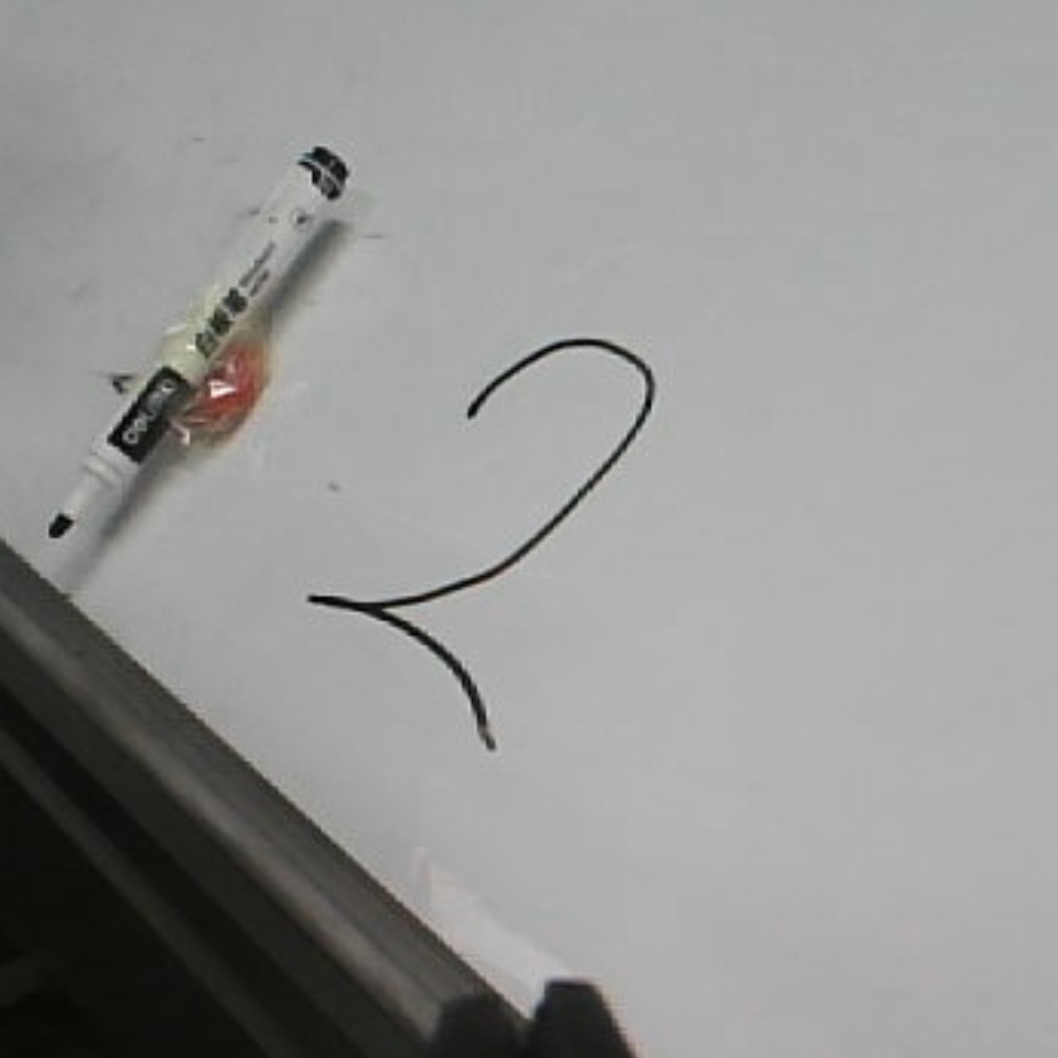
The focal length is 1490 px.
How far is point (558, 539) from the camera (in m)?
0.379
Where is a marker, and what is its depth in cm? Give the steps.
Position in the image: (295, 212)
Opposite edges: (57, 537), (335, 157)
Size in the image = √((335 - 57)² + (537 - 157)²) = 471 px
Real size ≈ 14.4 cm
Distance = focal length · real size / size in the image = 1490 · 14.4 / 471 = 45.6 cm
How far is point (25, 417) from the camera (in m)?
0.498
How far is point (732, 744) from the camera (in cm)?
33.4
